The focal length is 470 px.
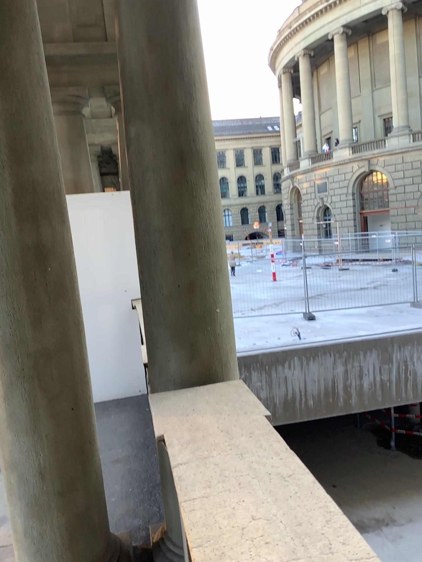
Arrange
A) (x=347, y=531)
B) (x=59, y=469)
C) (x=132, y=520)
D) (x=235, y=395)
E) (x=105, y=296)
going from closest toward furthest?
(x=347, y=531) → (x=235, y=395) → (x=59, y=469) → (x=132, y=520) → (x=105, y=296)

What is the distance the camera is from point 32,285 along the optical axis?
6.04 feet

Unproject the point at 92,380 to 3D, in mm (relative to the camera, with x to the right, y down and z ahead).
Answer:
(-1187, 1060, 4703)

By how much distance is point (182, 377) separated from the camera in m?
1.99

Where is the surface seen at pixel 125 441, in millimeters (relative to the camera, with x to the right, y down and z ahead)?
(-669, 1316, 3684)

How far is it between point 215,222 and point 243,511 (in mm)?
1246

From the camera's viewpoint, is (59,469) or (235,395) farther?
(59,469)

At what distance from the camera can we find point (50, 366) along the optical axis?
1.89 meters

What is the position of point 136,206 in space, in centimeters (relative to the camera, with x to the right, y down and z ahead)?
(-31, -29, 197)

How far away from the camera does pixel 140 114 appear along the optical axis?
1.89 m

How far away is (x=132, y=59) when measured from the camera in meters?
1.88

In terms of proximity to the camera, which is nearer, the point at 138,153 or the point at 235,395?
the point at 235,395

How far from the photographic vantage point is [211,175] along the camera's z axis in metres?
2.01

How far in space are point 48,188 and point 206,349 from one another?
36.5 inches

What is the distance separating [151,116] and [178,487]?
138 cm

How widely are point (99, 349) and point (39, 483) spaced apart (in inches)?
111

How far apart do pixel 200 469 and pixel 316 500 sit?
1.06 feet

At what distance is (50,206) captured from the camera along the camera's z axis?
6.15 ft

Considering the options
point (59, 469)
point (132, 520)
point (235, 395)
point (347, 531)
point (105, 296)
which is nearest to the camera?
point (347, 531)

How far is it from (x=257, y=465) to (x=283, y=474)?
3.1 inches

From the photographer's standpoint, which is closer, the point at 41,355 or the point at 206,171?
the point at 41,355

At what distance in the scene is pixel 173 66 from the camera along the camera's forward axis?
1884 mm

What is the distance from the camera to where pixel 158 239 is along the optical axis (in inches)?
76.8
